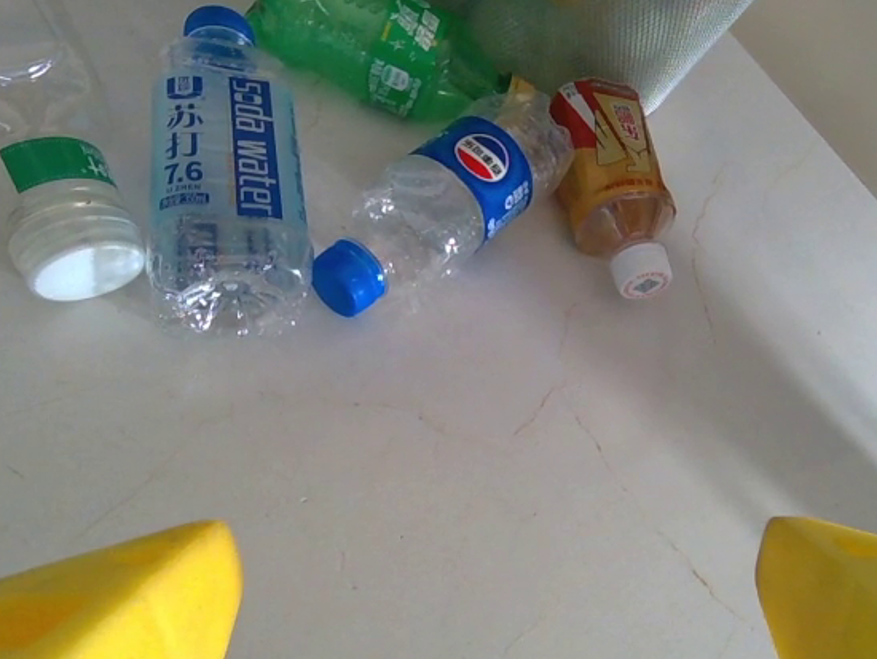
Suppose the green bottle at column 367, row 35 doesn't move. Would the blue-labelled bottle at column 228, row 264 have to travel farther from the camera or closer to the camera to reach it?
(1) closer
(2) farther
(2)
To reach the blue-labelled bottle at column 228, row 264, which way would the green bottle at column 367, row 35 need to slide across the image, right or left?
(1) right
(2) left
(2)
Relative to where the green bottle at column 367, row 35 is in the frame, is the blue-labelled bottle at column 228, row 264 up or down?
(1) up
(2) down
(2)
